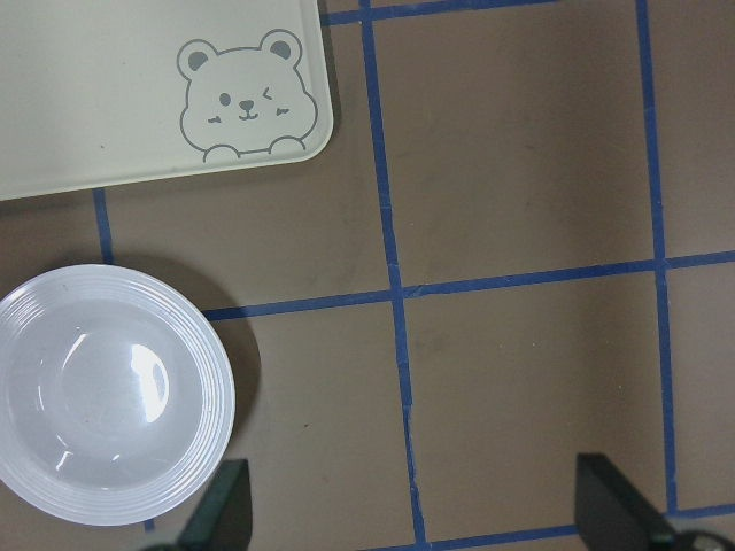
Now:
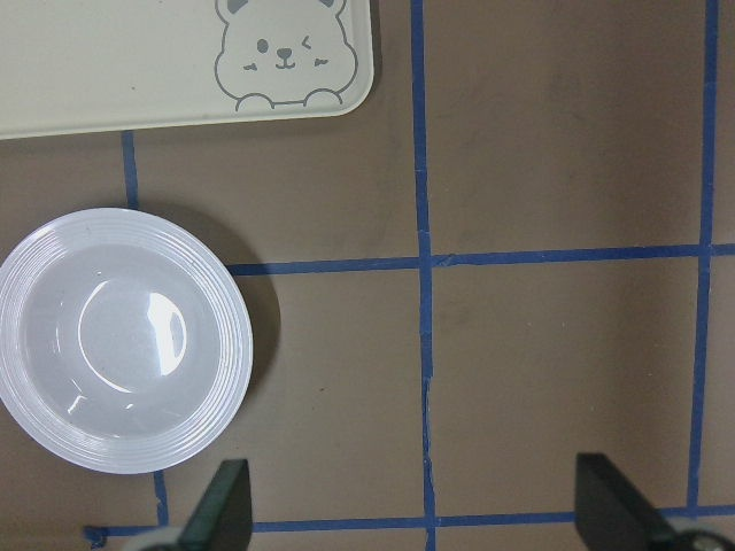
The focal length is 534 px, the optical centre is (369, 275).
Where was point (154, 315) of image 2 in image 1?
[136, 365]
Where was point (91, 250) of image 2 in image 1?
[69, 307]
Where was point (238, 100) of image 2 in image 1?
[205, 152]
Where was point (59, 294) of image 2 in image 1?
[39, 352]
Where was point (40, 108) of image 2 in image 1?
[12, 172]
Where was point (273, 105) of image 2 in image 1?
[240, 154]
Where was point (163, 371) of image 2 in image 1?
[148, 419]
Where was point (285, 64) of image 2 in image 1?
[248, 115]
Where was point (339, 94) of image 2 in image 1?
[302, 140]
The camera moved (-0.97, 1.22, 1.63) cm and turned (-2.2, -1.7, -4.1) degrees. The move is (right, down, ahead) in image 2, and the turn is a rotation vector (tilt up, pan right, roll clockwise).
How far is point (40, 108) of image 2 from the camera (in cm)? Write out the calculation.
In image 1: (12, 172)
Lens distortion: small
Without the rotation = (12, 172) rotated by (2.2, 1.7, 4.1) degrees = (40, 128)
Shift in y = 128 - 108 = 20 px
Pixels from centre = 128 - 275 = -147 px
Depth = (focal length · move down - pixels from centre · move ahead) / shift = (534 · 1.22 - (-147) · 1.63) / 20 = (651.48 - (-239.61)) / 20 = 891.09 / 20 = 44.6 cm
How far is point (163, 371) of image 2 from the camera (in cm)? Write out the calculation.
In image 1: (148, 419)
Lens distortion: small
Without the rotation = (148, 419) rotated by (2.2, 1.7, 4.1) degrees = (159, 380)
Shift in y = 380 - 371 = 9 px, too small to triangulate
Estimated depth ≈ 46.7 cm
